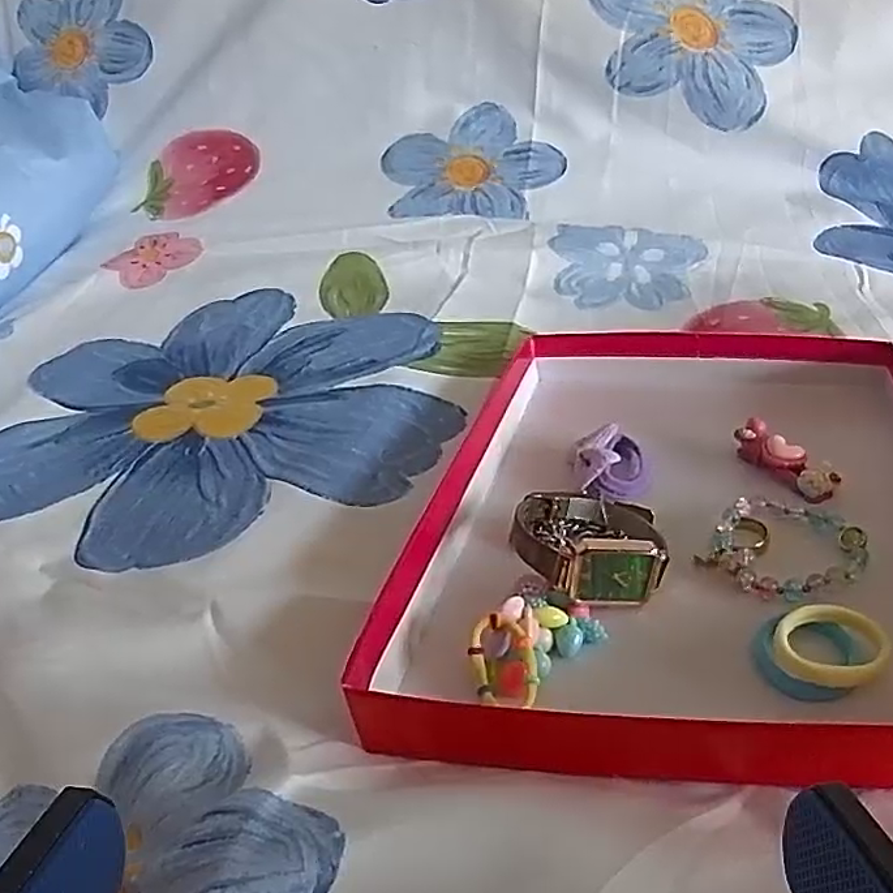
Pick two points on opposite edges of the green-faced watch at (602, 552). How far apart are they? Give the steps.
Real span ≈ 5.8 cm
Endpoints: (511, 538), (667, 562)
Span in pixels = √((667 − 511)² + (562 − 538)²) = 158 px
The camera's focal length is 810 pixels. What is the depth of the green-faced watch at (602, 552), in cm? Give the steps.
Depth = focal length × real span / span in pixels = 810 × 5.8 / 158 = 29.7 cm
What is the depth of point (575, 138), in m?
0.593
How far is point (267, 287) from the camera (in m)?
0.543
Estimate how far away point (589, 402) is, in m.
0.423
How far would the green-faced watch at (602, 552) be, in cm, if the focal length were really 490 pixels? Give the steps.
Depth = focal length × real span / span in pixels = 490 × 5.8 / 158 = 18.0 cm
